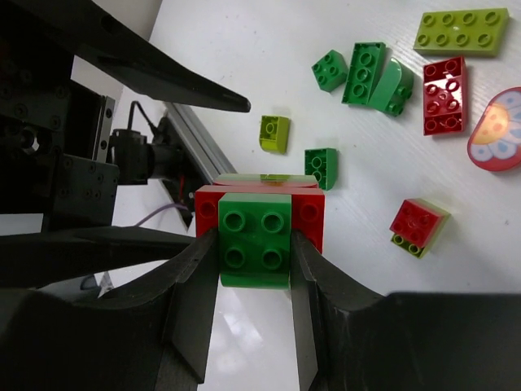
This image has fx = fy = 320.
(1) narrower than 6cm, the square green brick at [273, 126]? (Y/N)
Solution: Y
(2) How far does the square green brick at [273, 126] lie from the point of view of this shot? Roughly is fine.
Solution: Roughly 41cm
